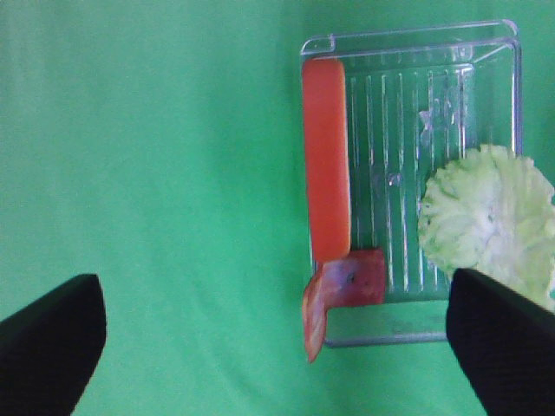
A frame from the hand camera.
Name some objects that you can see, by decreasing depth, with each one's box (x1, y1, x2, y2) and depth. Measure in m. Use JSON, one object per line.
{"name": "clear plastic tray", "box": [301, 21, 521, 347], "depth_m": 0.309}
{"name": "pale green lettuce", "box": [418, 145, 555, 310], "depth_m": 0.295}

